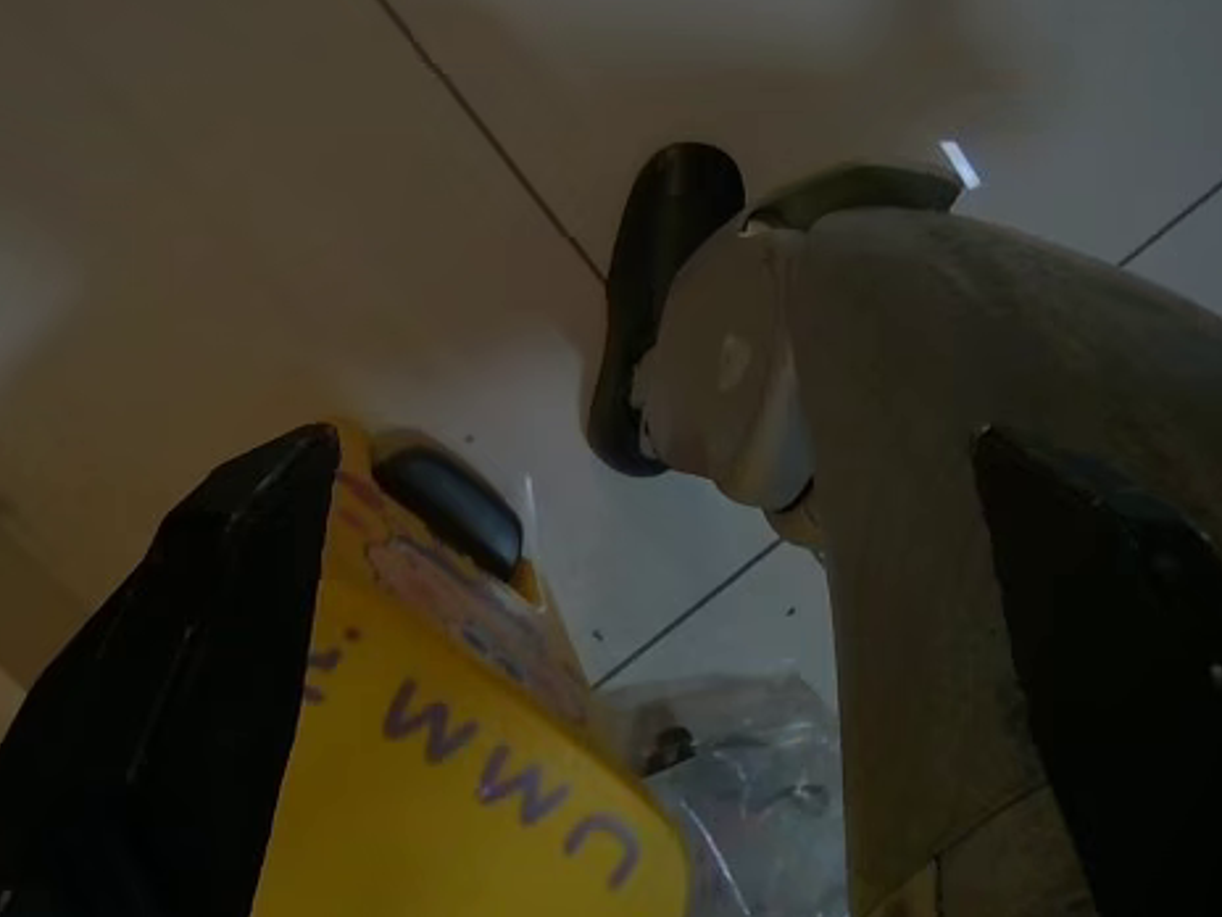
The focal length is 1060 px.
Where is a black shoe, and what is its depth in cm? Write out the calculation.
Pixel: (686, 193)
Opposite edges: (607, 462), (703, 144)
Size in pixels = √((703 - 607)² + (462 - 144)²) = 332 px
True size ≈ 18.7 cm
Depth = focal length · true size / size in pixels = 1060 · 18.7 / 332 = 59.7 cm
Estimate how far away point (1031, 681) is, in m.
0.10
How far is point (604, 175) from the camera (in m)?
0.58
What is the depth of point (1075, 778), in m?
0.09
